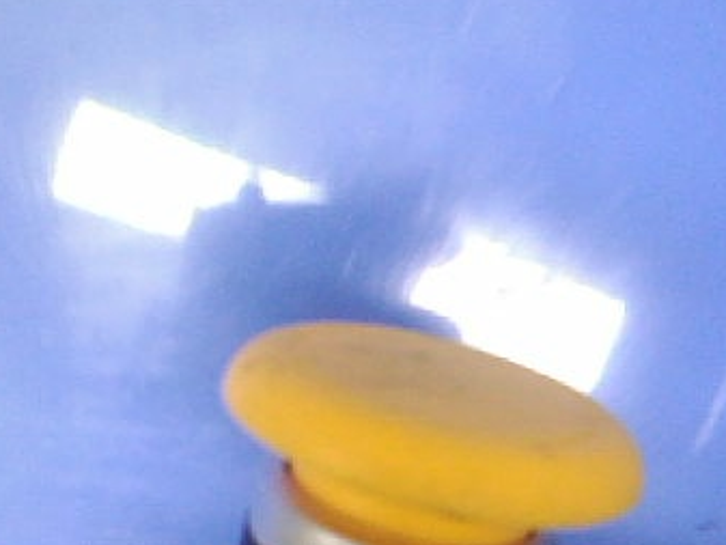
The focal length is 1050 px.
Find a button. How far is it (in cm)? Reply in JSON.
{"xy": [429, 434], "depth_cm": 10.1}
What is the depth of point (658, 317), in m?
0.165
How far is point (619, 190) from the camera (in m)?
0.162
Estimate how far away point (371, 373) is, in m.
0.114
